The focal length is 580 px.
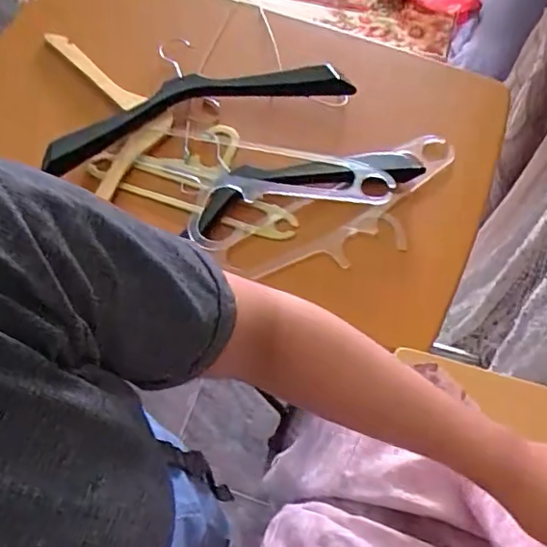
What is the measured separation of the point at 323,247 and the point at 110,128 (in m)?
0.345

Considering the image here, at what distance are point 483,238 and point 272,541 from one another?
0.878 meters

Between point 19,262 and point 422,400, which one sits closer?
point 19,262

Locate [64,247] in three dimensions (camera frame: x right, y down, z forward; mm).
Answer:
(-89, -11, 249)

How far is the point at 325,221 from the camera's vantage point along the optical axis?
729mm

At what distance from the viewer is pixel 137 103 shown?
80.9 cm

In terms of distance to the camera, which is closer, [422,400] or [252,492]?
[422,400]

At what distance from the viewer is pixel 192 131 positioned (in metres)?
0.787

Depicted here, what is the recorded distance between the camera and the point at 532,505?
38.7cm

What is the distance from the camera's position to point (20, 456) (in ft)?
0.742

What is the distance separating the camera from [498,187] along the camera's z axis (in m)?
1.281

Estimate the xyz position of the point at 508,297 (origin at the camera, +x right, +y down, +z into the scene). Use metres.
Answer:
(0.503, 0.050, 1.249)

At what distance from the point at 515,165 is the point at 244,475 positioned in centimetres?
90.4

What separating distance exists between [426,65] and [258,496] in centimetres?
93.4

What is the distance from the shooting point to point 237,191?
0.734 m

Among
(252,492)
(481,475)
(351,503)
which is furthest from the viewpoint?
(252,492)

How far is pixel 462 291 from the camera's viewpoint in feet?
4.282

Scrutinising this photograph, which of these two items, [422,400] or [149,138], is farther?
[149,138]

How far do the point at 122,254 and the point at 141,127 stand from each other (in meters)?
0.552

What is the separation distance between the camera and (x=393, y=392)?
412mm

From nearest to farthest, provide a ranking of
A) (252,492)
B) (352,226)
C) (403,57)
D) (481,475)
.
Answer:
(481,475), (352,226), (403,57), (252,492)

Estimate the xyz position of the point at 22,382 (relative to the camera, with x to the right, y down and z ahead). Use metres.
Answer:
(-0.098, 0.043, 0.228)

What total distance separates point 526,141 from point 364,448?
97.7 cm
